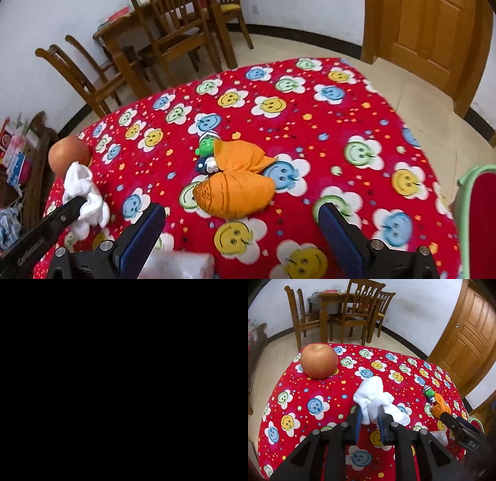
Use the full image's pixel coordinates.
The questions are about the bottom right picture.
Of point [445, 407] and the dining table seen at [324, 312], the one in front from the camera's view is point [445, 407].
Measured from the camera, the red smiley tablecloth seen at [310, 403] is 132 mm away.
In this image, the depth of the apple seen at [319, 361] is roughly 141 mm.
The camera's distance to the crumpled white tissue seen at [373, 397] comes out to 113 mm.
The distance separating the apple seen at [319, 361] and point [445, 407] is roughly 268 mm.
